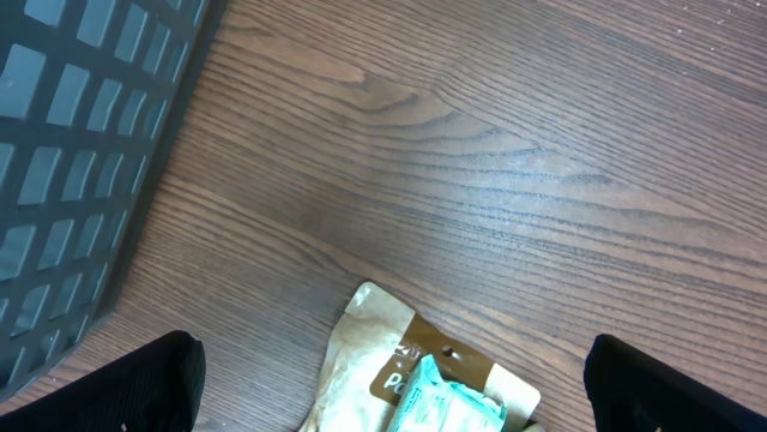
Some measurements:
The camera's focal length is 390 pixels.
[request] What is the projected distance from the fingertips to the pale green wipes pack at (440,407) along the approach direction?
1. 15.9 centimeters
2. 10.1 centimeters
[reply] 2
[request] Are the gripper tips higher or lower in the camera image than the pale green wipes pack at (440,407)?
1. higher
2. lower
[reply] 1
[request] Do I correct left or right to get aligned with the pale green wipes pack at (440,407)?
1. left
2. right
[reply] 2
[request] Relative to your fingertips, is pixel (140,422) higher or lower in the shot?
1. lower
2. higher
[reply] 1
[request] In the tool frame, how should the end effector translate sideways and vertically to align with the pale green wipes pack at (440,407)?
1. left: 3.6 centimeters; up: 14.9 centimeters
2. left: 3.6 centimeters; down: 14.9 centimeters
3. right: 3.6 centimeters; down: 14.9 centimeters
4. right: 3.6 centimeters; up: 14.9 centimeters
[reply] 3
